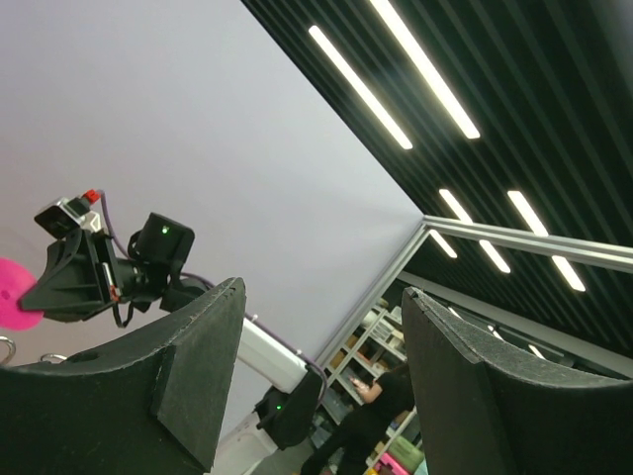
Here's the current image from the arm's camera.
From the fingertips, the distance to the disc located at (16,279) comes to 36.8 centimeters.
